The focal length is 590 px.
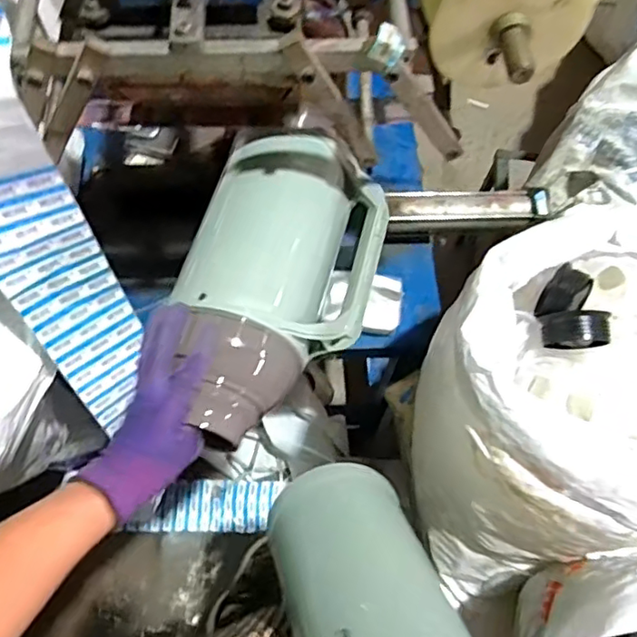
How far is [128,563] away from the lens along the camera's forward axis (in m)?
1.275

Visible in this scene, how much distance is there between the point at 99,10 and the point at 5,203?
198mm

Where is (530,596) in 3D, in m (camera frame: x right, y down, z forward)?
(0.269, 0.353, 0.755)

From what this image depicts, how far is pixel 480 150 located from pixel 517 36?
1.490m

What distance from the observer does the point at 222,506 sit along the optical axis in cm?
131.2

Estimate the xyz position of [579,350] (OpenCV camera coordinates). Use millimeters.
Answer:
(291, 36, 664)

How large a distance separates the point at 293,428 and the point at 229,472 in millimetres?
180

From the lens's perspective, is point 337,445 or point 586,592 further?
point 337,445

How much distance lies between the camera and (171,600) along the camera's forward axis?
4.096 feet

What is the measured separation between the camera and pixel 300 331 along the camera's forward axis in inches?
23.05

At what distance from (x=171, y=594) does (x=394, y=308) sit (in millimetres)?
814

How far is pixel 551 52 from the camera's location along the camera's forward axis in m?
1.887

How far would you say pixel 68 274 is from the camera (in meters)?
0.668

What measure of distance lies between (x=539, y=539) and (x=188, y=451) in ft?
1.346

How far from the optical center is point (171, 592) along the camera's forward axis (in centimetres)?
125.5

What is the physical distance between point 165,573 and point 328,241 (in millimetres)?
934

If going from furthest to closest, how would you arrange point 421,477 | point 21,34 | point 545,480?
point 421,477 > point 545,480 > point 21,34

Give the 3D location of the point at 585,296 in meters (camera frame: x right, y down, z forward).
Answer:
(0.307, -0.026, 0.684)

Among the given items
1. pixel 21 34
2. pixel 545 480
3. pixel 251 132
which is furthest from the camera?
pixel 251 132

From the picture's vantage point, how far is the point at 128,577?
126.4cm

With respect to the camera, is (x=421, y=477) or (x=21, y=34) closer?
(x=21, y=34)

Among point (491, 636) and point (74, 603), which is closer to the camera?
point (491, 636)

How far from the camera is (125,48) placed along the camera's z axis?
0.491m
